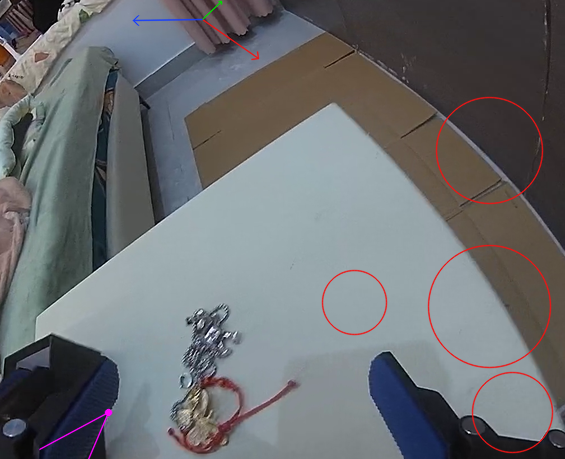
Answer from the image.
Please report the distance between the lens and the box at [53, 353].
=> 229 millimetres.
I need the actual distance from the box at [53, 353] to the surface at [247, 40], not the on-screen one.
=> 1621 millimetres.
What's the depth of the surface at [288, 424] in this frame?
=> 189 millimetres.
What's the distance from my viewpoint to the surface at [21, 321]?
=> 387 millimetres.
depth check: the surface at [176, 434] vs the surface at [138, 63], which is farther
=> The surface at [138, 63].
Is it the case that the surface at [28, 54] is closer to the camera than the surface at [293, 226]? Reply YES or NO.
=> NO.
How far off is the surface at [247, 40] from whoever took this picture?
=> 1486 millimetres.
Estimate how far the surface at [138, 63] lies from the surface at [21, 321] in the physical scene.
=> 1510 millimetres.
